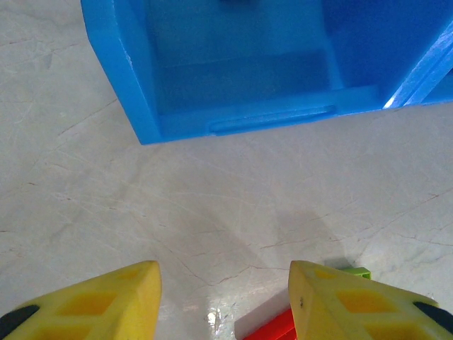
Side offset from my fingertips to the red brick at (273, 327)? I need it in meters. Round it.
Approximately 0.04 m to the right.
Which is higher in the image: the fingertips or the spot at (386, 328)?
The fingertips are higher in the image.
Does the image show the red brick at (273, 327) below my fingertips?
Yes.
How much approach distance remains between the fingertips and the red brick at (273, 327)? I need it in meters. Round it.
About 0.07 m, forward only.
